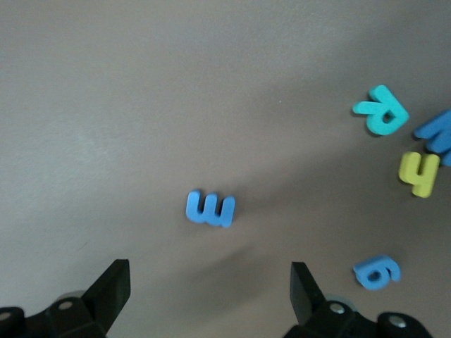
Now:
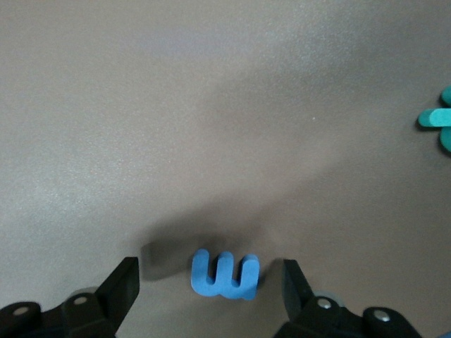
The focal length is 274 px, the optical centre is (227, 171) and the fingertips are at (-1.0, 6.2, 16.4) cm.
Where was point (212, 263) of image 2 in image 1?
[202, 199]
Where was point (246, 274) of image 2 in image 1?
[225, 209]
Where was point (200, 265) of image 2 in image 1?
[193, 200]
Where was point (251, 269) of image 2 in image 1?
[229, 205]
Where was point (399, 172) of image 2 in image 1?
[337, 144]
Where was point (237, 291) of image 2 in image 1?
[218, 220]
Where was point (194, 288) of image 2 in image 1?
[188, 215]
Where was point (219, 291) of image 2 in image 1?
[205, 219]
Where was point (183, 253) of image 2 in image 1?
[181, 192]
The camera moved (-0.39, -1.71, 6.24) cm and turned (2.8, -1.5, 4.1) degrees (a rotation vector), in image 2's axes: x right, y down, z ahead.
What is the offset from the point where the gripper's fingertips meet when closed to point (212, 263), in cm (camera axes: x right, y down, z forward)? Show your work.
Same point in image 1: (202, 199)
Lens distortion: small
With the camera's turn undone = (202, 199) rotated by (-2.8, 1.5, -4.1) degrees = (212, 214)
Parallax in y = 214 - 263 = -49 px
Pixels from centre = 214 - 171 = 43 px
Depth = (focal length × move down - pixels from centre × move ahead) / parallax = (274 × (-1.71) - 43 × 6.24) / (-49) = (-468.54 - 268.32) / (-49) = -736.86 / (-49) = 15.0 cm
Right of the camera = (x - centre x) × depth / focal length = (212 - 227) × 15.0 / 274 = -0.8 cm
Down from the camera = (y - centre y) × depth / focal length = (263 - 171) × 15.0 / 274 = 5.0 cm
From the fingertips = (right, down, depth) - fingertips = (-0.8, 5.0, 15.0) - (-1.0, 6.2, 16.4) = (0.2, -1.2, -1.4) cm
Between the fingers? maybe
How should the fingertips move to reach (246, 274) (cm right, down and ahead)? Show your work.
Same point in image 1: (225, 209)
Lens distortion: small
With the camera's turn undone = (225, 209) rotated by (-2.8, 1.5, -4.1) degrees = (235, 223)
Parallax in y = 223 - 274 = -51 px
Pixels from centre = 223 - 171 = 52 px
Depth = (focal length × move down - pixels from centre × move ahead) / parallax = (274 × (-1.71) - 52 × 6.24) / (-51) = (-468.54 - 324.48) / (-51) = -793.02 / (-51) = 15.5 cm
Right of the camera = (x - centre x) × depth / focal length = (246 - 227) × 15.5 / 274 = 1.1 cm
Down from the camera = (y - centre y) × depth / focal length = (274 - 171) × 15.5 / 274 = 5.8 cm
From the fingertips = (right, down, depth) - fingertips = (1.1, 5.8, 15.5) - (-1.0, 6.2, 16.4) = (2.1, -0.4, -0.9) cm
Between the fingers? maybe
